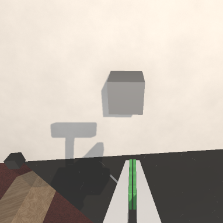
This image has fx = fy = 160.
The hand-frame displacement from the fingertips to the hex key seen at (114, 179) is 0.042 metres to the left, 0.227 metres down and 0.164 metres forward.
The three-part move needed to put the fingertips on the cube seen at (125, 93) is 0.010 metres to the left, 0.015 metres up and 0.114 metres forward.
